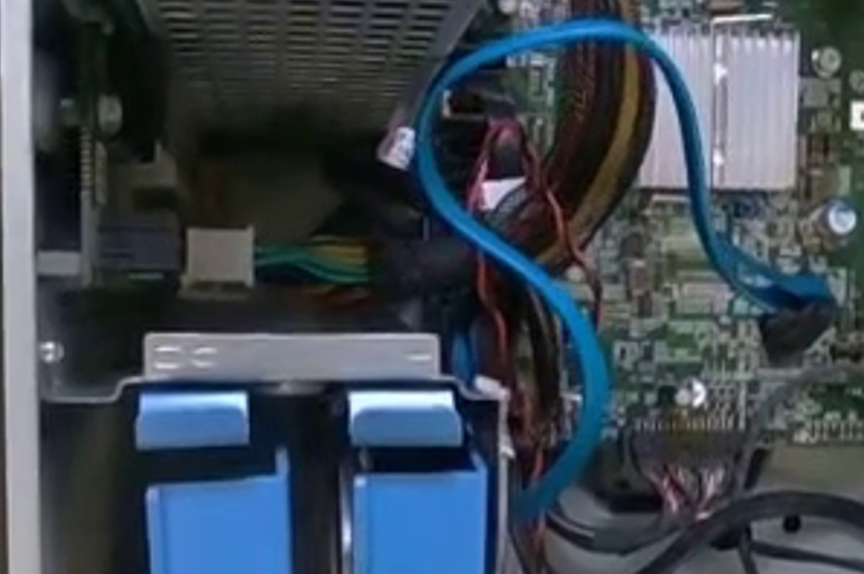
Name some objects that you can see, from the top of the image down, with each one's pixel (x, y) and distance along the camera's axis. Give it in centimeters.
silver heatsink: [746, 82], 30.7 cm
black cable: [549, 372], 24.5 cm
black cable: [616, 537], 31.6 cm

